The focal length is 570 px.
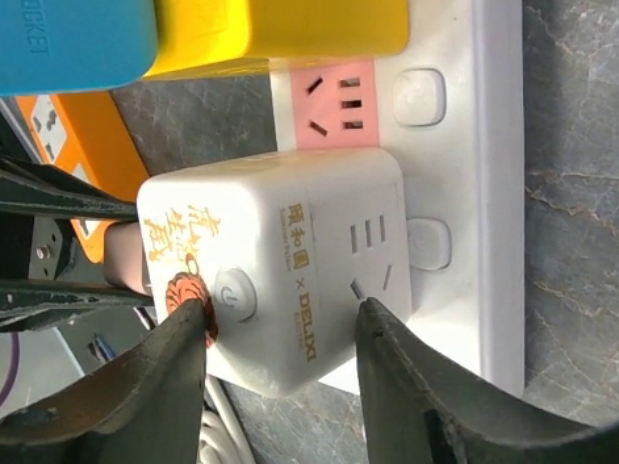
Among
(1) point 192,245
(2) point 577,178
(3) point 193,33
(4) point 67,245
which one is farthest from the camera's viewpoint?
(4) point 67,245

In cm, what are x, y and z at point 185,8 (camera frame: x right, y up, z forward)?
(-2.7, 4.8, 12.3)

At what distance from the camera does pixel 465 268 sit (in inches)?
6.43

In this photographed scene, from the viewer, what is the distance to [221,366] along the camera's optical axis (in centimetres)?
14.7

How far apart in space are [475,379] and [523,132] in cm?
10.1

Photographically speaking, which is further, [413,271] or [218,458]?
[218,458]

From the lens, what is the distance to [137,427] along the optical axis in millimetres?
68

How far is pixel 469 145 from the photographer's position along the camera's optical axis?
0.153 m

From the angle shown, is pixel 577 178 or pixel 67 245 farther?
pixel 67 245

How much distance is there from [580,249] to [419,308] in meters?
0.050

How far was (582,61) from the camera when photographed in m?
0.157

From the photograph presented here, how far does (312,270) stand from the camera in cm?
14.0

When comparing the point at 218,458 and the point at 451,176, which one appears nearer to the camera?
the point at 451,176

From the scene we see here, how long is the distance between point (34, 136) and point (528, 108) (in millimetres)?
279

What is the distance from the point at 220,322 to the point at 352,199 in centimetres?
4.7

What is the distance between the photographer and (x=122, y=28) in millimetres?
120

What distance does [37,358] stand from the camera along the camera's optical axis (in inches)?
19.85

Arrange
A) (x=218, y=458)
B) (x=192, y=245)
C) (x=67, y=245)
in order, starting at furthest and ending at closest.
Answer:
(x=67, y=245), (x=218, y=458), (x=192, y=245)

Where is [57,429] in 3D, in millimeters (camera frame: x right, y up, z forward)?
(-30, -24, 67)

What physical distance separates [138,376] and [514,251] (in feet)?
0.383

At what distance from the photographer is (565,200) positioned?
0.553ft

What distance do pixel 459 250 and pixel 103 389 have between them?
4.30 inches

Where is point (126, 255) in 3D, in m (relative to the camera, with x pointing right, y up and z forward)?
(-0.067, -0.009, 0.205)
